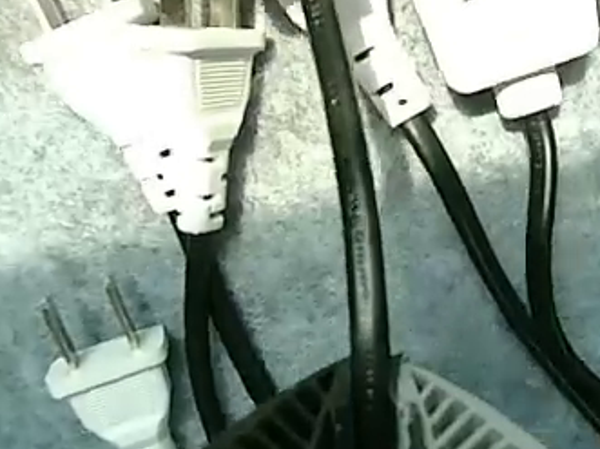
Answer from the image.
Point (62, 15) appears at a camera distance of 165 millimetres.
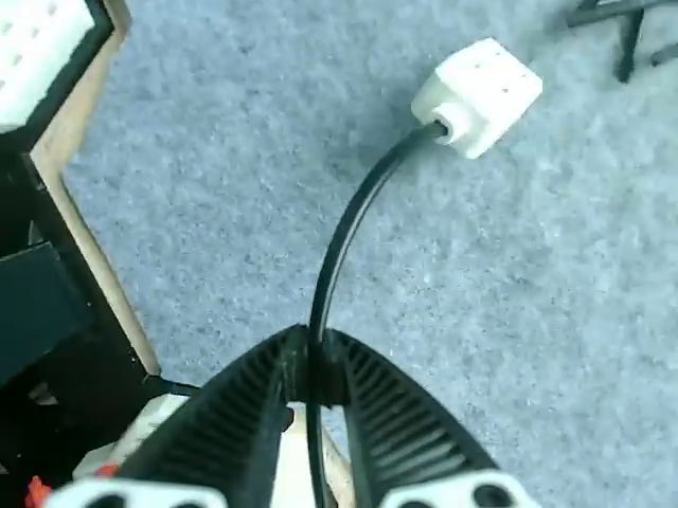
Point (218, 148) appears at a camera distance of 183 millimetres.
